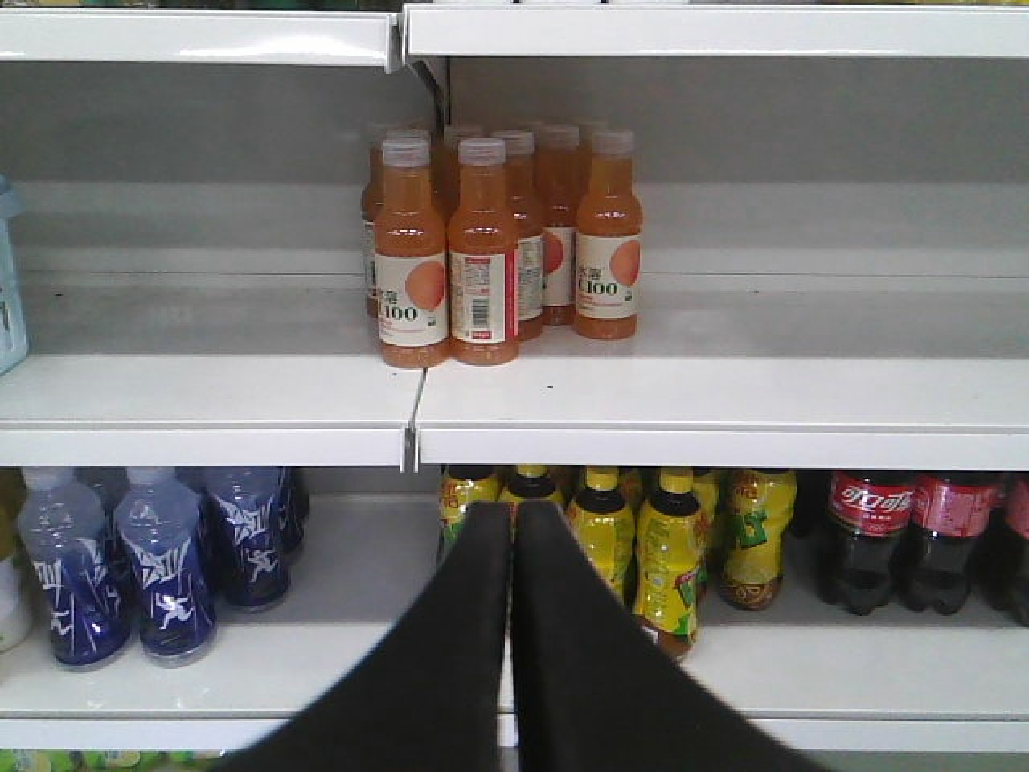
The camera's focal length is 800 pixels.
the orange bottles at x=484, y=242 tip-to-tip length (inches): 7.9
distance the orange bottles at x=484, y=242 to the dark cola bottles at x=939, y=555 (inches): 22.7
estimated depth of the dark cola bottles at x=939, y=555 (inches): 32.8
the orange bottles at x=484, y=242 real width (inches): 2.4
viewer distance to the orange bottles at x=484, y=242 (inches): 27.2
